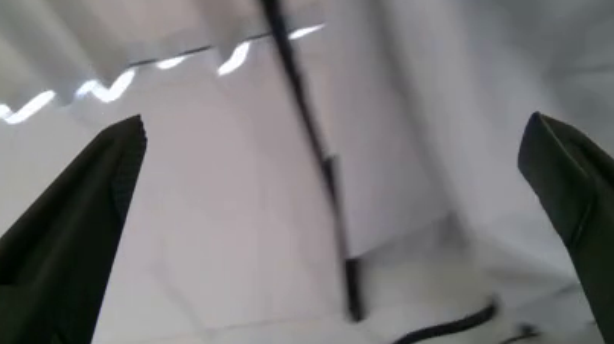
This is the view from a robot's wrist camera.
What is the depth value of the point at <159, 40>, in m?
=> approximately 1.533 meters
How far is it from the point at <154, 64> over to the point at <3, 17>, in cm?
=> approximately 44.3 centimeters
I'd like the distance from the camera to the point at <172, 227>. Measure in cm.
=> approximately 125.4 centimeters
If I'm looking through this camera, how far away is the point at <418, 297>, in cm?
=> approximately 105.7 centimeters
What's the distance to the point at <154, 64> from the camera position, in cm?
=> approximately 158.6 centimeters
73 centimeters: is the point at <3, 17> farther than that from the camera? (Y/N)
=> Y
